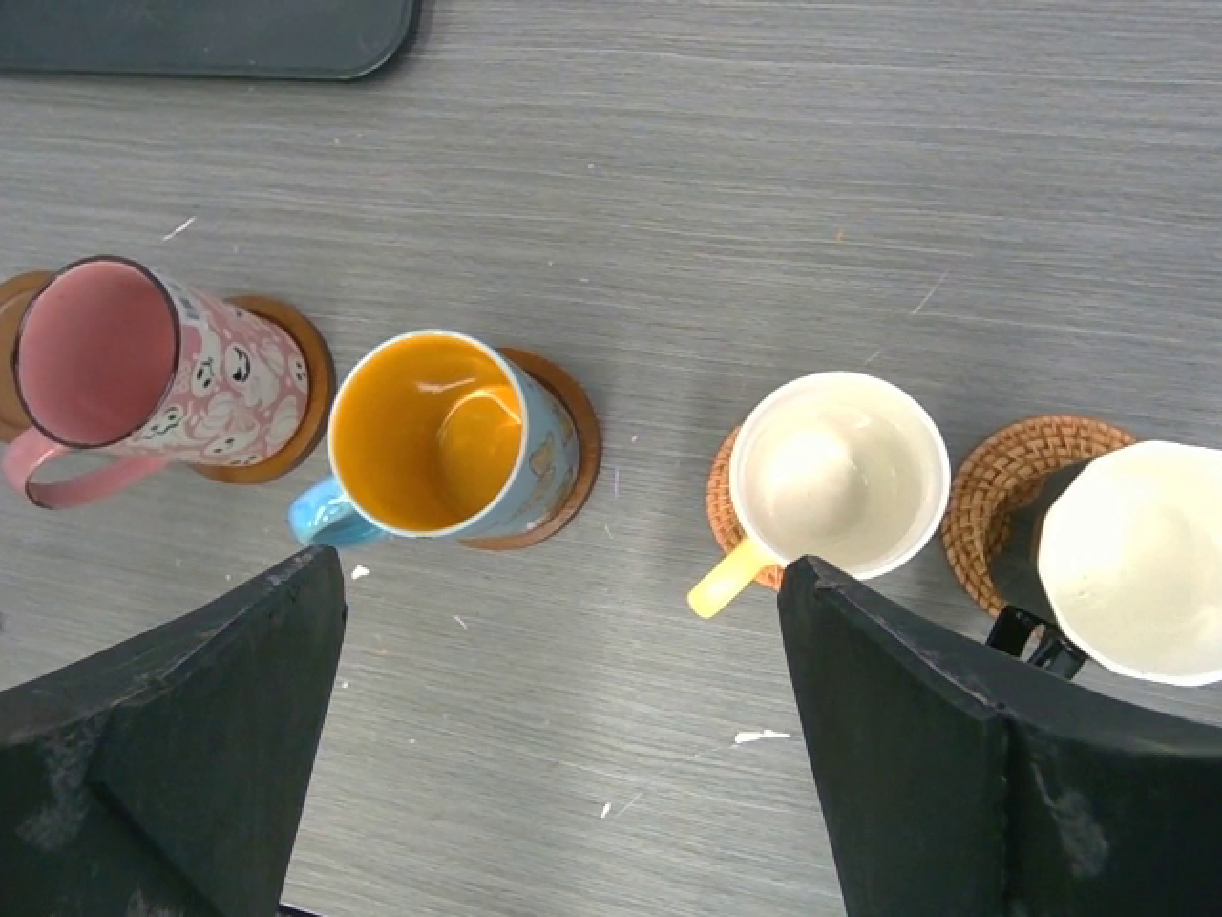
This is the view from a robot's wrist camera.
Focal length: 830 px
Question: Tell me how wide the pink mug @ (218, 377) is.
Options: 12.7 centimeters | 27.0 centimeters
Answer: 12.7 centimeters

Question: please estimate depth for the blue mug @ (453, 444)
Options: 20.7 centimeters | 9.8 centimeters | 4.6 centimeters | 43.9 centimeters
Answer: 43.9 centimeters

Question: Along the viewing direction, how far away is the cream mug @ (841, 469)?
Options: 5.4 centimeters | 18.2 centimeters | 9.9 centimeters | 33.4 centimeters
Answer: 33.4 centimeters

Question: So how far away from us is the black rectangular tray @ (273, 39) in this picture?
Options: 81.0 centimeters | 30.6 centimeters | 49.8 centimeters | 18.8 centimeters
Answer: 49.8 centimeters

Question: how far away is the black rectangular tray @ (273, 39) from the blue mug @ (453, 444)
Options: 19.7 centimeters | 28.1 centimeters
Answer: 28.1 centimeters

